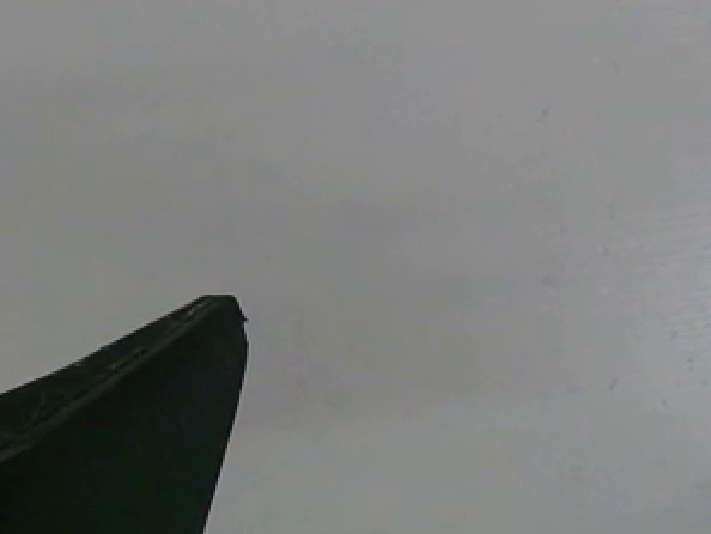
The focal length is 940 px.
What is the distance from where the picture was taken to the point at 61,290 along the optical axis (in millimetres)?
393

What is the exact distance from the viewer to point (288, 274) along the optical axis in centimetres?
37.1

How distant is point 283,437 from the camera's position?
355 millimetres

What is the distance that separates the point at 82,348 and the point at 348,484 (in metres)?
0.118

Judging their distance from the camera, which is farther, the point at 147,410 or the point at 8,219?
the point at 8,219

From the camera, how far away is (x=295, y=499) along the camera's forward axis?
0.348m

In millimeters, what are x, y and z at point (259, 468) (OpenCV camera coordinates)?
(-33, 72, 354)

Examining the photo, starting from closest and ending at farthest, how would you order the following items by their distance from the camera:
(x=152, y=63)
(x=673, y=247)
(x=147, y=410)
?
(x=147, y=410) < (x=673, y=247) < (x=152, y=63)

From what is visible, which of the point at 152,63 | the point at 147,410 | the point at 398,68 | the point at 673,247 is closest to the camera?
the point at 147,410

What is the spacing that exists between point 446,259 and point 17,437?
27.0 cm

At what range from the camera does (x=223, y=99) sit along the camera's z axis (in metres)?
0.399

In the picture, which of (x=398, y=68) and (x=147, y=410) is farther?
(x=398, y=68)

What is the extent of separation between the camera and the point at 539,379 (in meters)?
0.337

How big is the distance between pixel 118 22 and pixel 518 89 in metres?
0.177

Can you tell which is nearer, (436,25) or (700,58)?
(700,58)

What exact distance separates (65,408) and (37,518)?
1.2cm

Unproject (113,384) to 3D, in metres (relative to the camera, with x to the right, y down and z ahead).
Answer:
(-0.027, 0.013, 0.113)

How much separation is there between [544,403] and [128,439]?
0.239m

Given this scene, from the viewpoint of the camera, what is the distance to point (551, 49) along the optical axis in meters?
0.370

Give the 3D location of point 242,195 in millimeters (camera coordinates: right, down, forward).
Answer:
(-43, -29, 385)

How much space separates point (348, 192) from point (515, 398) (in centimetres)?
10.4

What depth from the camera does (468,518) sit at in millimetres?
331

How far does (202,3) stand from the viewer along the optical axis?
0.415 m
